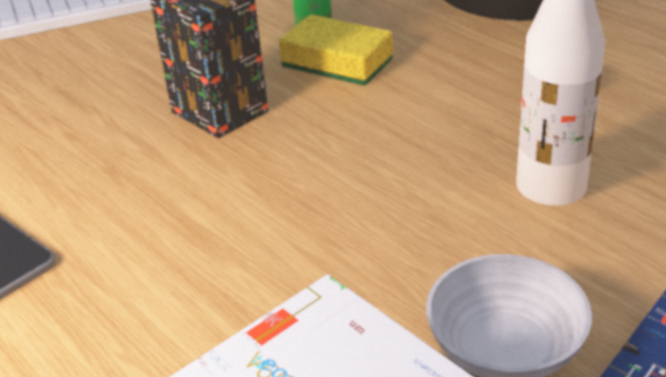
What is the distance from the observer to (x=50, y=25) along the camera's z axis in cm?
103.1

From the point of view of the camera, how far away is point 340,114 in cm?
85.7

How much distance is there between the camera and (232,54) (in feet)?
2.633

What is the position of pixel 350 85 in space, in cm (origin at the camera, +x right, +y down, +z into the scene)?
(1.8, -10.5, 90.0)

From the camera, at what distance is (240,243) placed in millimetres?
711

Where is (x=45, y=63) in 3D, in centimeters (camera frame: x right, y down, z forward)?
(-30.4, -13.3, 97.1)

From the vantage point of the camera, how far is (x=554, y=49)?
0.642 metres

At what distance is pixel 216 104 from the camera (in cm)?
81.3

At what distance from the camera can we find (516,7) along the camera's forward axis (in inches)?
38.86

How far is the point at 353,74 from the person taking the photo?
0.894 m

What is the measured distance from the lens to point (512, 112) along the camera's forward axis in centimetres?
84.1

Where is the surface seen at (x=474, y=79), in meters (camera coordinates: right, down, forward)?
(0.144, -0.111, 0.895)

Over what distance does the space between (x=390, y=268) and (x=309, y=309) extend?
179mm
